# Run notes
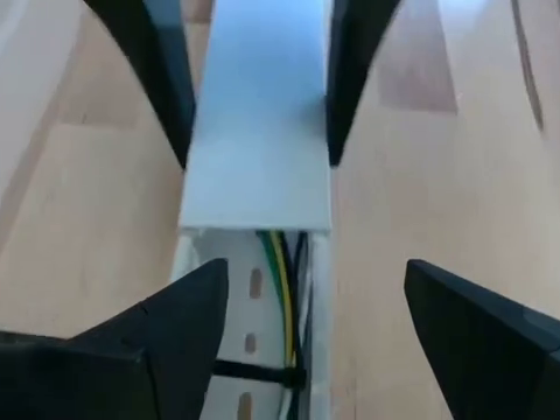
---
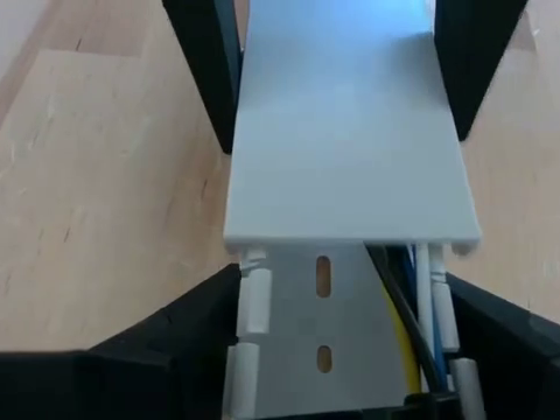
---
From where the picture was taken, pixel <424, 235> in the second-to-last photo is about 190 millimetres away.
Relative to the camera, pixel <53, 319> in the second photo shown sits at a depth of 121 millimetres.
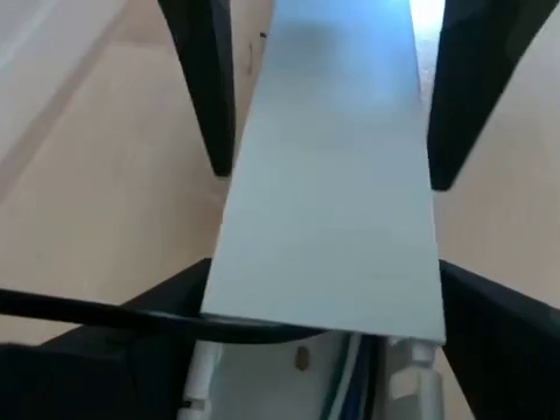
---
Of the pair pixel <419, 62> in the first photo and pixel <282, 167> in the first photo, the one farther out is pixel <419, 62> in the first photo.
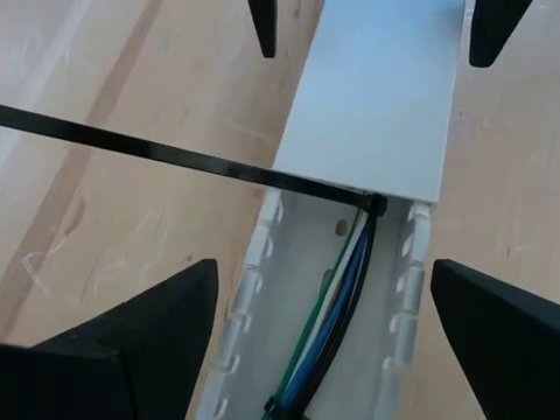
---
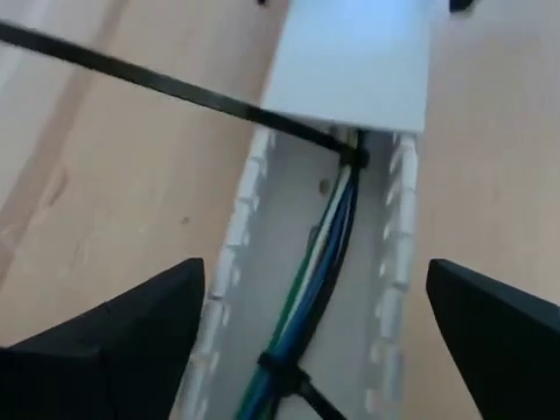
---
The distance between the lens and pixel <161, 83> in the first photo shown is 130 millimetres.
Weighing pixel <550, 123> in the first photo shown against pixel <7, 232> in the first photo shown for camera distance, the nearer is pixel <7, 232> in the first photo shown.
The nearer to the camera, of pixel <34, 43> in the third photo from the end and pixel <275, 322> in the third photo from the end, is pixel <275, 322> in the third photo from the end.
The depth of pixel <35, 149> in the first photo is 203 millimetres.
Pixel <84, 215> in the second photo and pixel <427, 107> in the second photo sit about 119 millimetres from each other.
